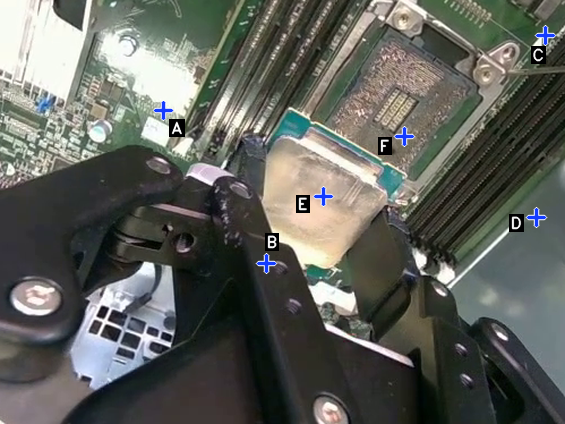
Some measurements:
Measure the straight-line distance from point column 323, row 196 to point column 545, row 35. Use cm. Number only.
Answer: 13.4
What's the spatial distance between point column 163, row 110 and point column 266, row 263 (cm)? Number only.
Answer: 15.5
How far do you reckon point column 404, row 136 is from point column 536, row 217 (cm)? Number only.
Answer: 8.3
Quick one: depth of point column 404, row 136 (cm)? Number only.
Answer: 21.9
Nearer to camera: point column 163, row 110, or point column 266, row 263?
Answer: point column 266, row 263
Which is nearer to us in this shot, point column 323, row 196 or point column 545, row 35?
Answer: point column 323, row 196
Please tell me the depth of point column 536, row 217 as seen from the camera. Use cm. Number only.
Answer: 23.0
